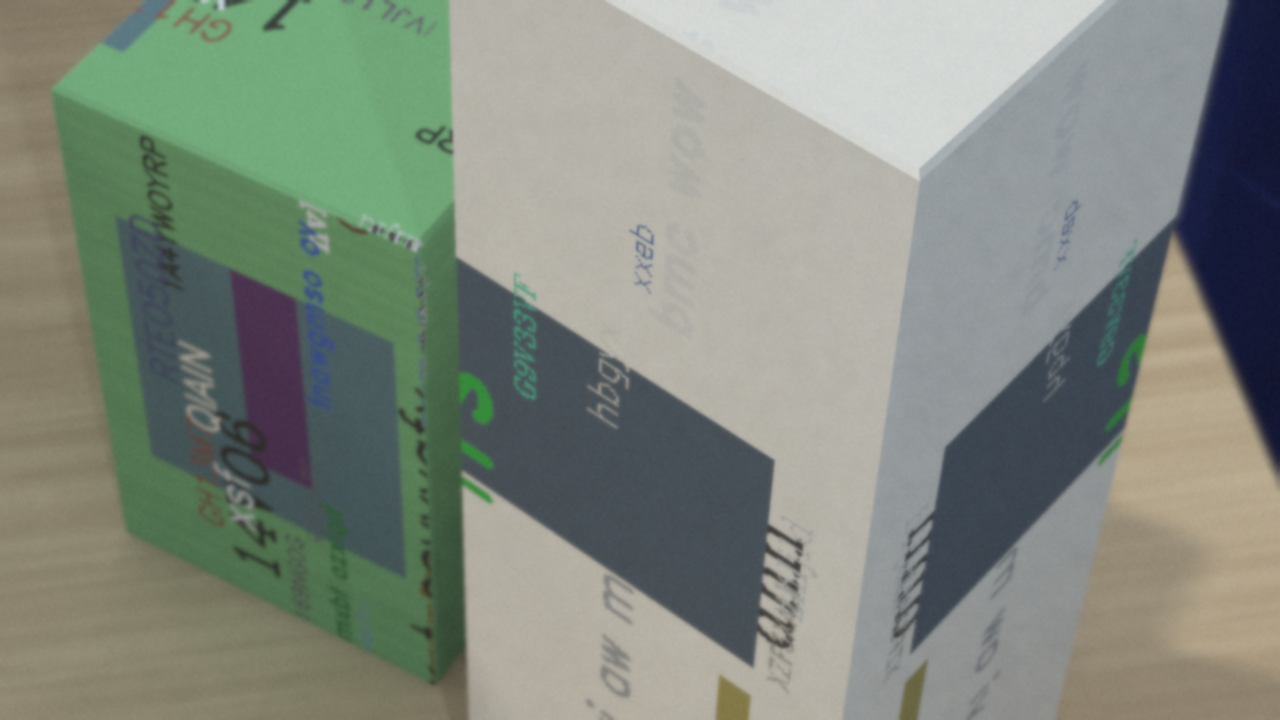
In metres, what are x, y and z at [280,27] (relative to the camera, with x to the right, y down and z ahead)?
(-0.056, -0.052, 0.446)

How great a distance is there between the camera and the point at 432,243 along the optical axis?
0.419 metres

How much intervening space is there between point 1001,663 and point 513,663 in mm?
76

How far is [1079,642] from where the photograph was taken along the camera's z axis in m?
0.509

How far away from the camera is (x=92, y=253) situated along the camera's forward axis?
0.461m

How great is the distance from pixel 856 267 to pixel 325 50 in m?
0.141

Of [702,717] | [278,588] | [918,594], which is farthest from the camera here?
[278,588]

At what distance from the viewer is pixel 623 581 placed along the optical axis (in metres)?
0.407

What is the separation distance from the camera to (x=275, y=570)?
0.499 m

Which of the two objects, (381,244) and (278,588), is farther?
(278,588)

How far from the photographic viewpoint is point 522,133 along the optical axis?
1.174 ft

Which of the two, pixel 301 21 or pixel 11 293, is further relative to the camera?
pixel 11 293

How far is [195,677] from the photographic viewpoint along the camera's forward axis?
498 mm

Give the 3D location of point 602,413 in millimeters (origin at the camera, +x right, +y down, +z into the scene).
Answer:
(-5, 7, 384)

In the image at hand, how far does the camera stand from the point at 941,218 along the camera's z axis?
32.4 cm

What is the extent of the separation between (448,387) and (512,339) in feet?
0.198

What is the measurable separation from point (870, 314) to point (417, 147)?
11.7cm

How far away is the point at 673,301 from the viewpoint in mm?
358

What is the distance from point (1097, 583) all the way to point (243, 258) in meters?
0.173

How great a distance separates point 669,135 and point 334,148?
4.06 inches

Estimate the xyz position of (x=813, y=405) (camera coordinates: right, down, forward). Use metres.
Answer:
(0.021, 0.006, 0.351)

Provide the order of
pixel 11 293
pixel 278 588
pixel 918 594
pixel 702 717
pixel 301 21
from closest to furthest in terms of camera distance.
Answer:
pixel 918 594, pixel 702 717, pixel 301 21, pixel 278 588, pixel 11 293
